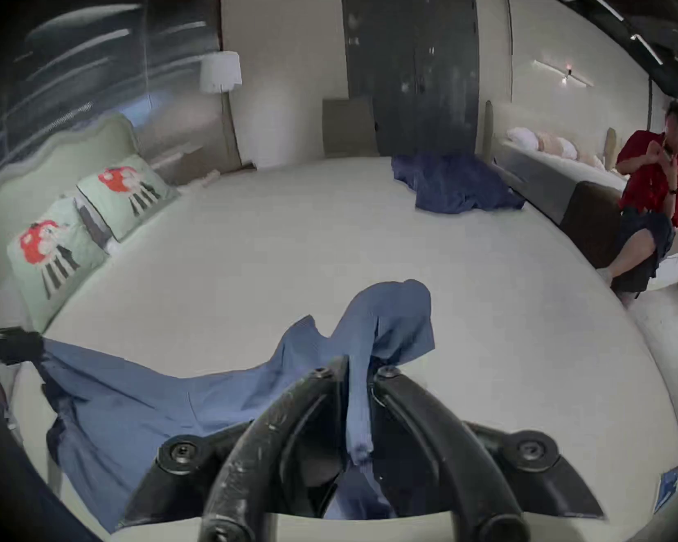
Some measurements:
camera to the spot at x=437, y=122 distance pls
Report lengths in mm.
around 2041 mm

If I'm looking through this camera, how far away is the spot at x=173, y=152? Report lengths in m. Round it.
around 1.44 m

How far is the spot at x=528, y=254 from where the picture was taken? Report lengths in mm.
around 343 mm

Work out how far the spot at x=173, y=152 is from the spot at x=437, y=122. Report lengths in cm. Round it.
around 259 cm

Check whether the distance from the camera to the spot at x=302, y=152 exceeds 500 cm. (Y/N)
N

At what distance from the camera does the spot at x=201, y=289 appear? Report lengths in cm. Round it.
around 37 cm

